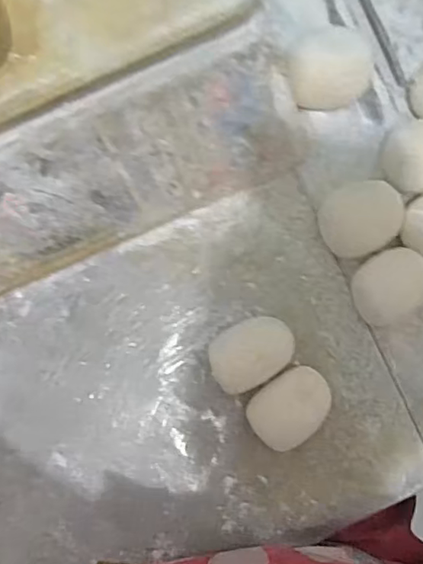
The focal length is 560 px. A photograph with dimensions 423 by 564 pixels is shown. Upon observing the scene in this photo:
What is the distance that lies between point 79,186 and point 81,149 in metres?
0.026

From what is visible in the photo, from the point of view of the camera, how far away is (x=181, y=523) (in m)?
0.454

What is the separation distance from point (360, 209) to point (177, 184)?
0.468 feet

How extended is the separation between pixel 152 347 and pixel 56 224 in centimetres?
11.6

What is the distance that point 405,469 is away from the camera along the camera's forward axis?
0.441m

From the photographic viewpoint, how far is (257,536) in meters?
0.446

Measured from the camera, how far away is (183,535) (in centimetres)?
45.2

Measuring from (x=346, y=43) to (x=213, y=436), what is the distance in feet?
1.041

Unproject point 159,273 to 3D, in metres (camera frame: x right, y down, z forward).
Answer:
(-0.041, -0.003, 0.483)

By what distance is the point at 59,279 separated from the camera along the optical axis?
491 millimetres

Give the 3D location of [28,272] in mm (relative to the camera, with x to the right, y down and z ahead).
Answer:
(-142, -2, 478)

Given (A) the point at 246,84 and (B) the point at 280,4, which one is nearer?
(A) the point at 246,84

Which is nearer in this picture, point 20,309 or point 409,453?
point 409,453

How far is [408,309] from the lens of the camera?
1.468 feet

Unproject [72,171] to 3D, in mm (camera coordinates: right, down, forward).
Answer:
(-95, -72, 442)

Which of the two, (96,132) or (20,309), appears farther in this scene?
(20,309)

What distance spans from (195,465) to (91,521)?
0.102 metres

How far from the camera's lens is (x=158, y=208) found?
0.472 m

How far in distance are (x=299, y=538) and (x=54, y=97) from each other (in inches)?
14.61

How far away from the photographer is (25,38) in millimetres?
411

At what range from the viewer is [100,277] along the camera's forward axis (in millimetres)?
488
